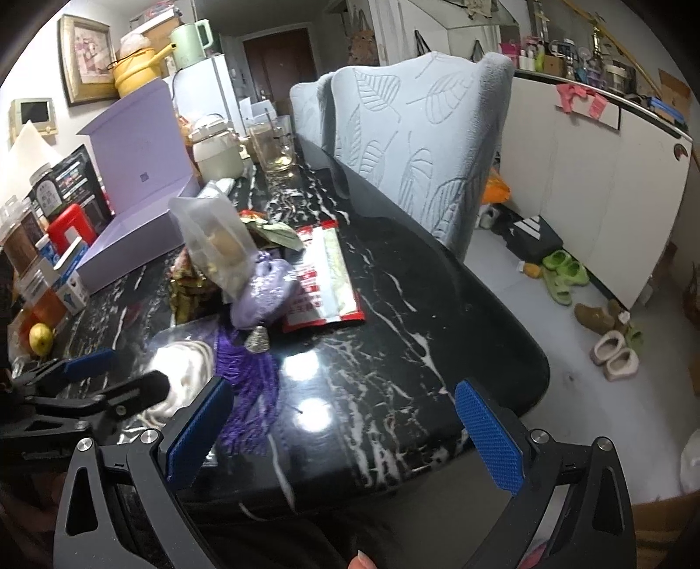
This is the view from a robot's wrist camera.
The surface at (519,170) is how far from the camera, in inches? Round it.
~48 inches

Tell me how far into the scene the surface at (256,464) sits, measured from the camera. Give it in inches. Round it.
~5 inches

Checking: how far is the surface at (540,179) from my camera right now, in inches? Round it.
~43 inches

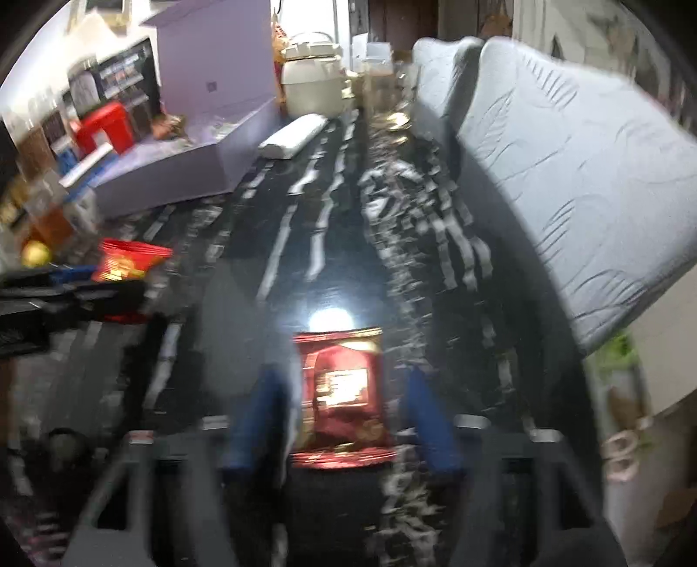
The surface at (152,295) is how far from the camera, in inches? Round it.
~6 inches

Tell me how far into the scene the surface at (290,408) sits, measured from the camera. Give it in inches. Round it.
~5 inches

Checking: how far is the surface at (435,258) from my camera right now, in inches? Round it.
~7 inches

